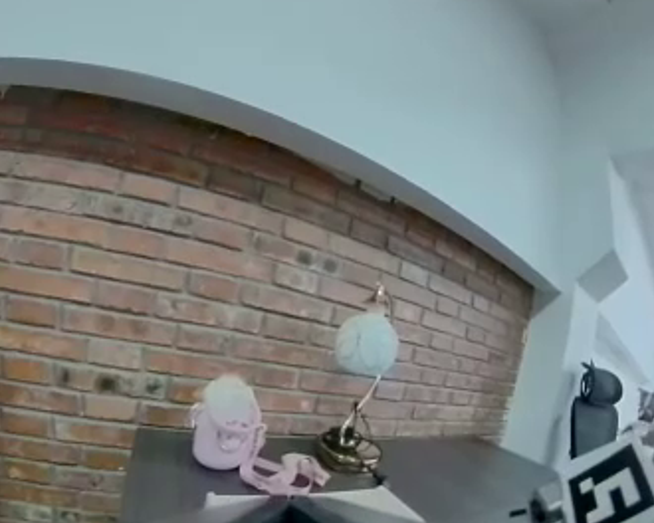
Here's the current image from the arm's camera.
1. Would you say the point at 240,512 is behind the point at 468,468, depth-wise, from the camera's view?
Nope
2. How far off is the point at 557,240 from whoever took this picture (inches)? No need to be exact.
Around 46 inches
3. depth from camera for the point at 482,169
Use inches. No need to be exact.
Around 35 inches
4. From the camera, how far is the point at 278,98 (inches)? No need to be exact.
Around 23 inches
